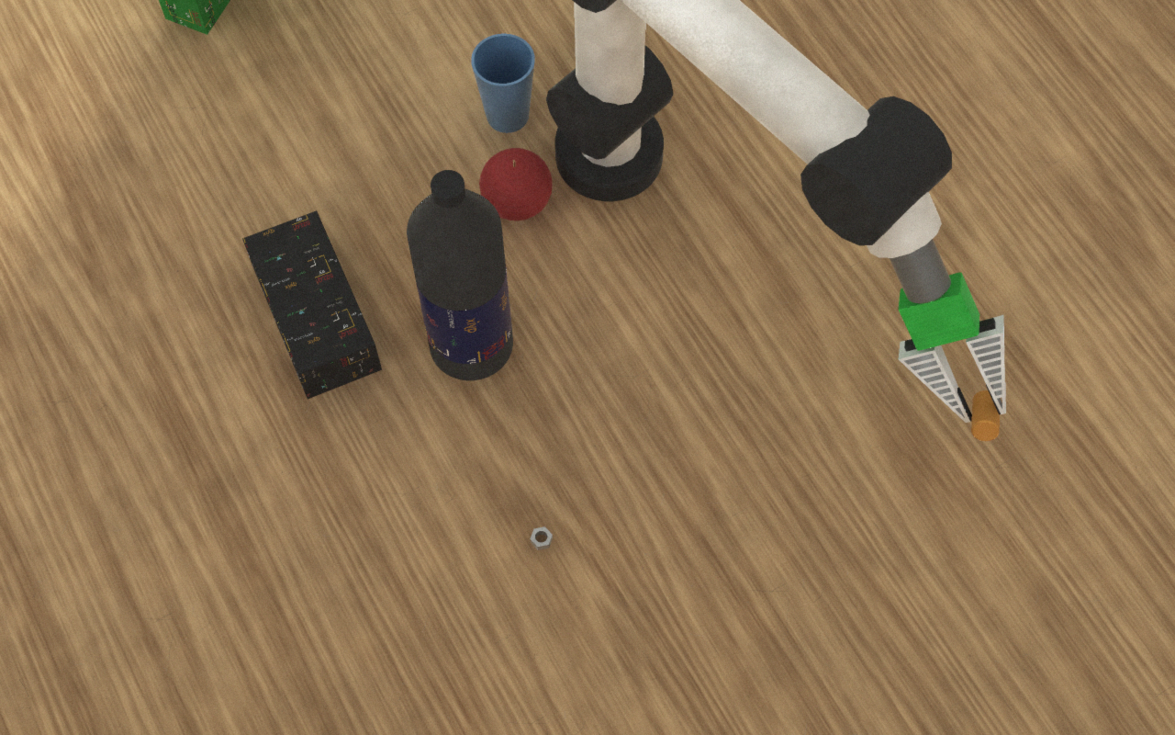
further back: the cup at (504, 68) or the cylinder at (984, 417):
cup
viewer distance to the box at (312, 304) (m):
1.74
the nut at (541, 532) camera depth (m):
1.69
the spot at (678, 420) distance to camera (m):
1.74
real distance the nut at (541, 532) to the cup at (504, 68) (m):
0.53
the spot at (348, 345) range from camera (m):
1.72
